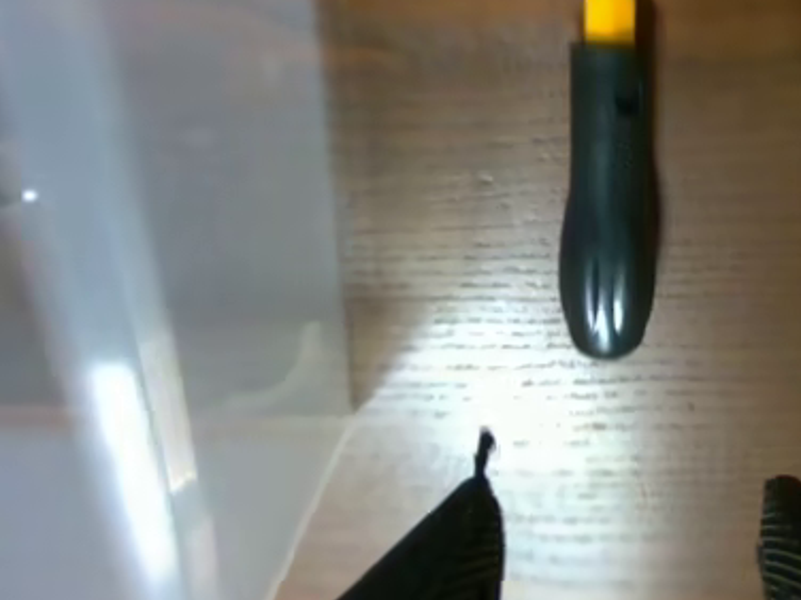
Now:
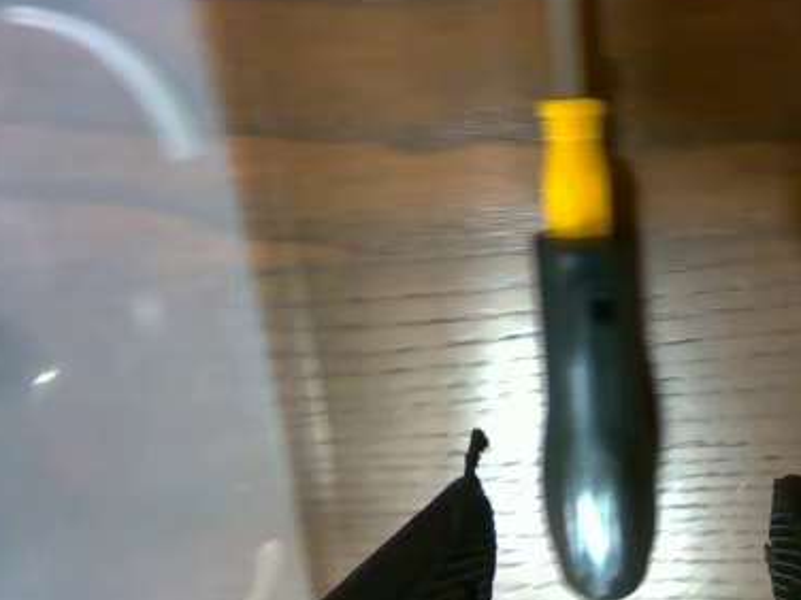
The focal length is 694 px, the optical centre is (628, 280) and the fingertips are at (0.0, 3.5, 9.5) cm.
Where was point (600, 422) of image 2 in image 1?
[615, 206]
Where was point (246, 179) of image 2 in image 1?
out of view
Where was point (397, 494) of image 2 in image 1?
[427, 282]
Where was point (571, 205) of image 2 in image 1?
[605, 15]
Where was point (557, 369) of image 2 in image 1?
[580, 158]
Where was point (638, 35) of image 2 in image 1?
out of view
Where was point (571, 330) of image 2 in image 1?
[598, 121]
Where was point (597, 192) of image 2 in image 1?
[626, 7]
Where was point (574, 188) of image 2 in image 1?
[607, 1]
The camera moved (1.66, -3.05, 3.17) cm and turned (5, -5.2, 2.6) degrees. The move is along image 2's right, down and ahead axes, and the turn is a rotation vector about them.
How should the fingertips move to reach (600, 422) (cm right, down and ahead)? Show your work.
In image 1: (615, 206)
Lens distortion: small
With the camera's turn undone = (615, 206) rotated by (-5, 5.2, -2.6) degrees = (676, 266)
Disparity in y = 266 − 422 = -156 px
Pixels from centre = 266 − 280 = -14 px
Depth = (focal length × move down − pixels from centre × move ahead) / disparity = (694 × (-3.05) − (-14) × 3.17) / (-156) = (-2116.7 − (-44.38)) / (-156) = -2072.32 / (-156) = 13.3 cm
Right of the camera = (x − centre x) × depth / focal length = (600 − 628) × 13.3 / 694 = -0.5 cm
Down from the camera = (y − centre y) × depth / focal length = (422 − 280) × 13.3 / 694 = 2.7 cm
Offset = (right, down, depth) − fingertips = (-0.5, 2.7, 13.3) − (0.0, 3.5, 9.5) = (-0.5, -0.8, 3.8) cm
Between the fingers? no
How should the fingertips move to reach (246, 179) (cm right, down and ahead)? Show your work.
In image 1: out of view, so can't triangulate
Estimated depth ≈ 13.7 cm
Right of the camera = (x − centre x) × depth / focal length = (246 − 628) × 13.7 / 694 = -7.5 cm
Down from the camera = (y − centre y) × depth / focal length = (179 − 280) × 13.7 / 694 = -2.0 cm
Offset = (right, down, depth) − fingertips = (-7.5, -2.0, 13.7) − (0.0, 3.5, 9.5) = (-7.5, -5.5, 4.2) cm
Between the fingers? no
